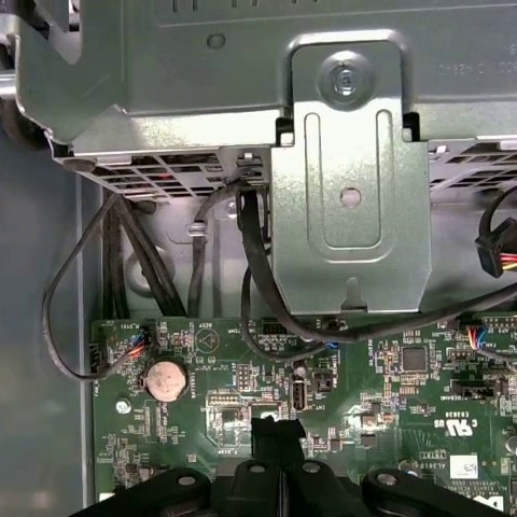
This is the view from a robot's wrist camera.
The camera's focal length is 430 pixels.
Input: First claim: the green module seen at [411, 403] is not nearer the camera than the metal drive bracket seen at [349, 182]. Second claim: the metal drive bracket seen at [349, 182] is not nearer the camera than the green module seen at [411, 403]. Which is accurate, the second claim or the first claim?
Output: the first claim
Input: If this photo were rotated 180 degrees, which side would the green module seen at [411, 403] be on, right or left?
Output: left
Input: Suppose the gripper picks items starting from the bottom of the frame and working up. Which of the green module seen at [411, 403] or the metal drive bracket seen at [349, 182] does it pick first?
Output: the green module
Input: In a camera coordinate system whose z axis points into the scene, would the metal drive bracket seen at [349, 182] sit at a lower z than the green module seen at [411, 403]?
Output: yes
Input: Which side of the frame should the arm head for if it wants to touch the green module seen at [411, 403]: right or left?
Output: right
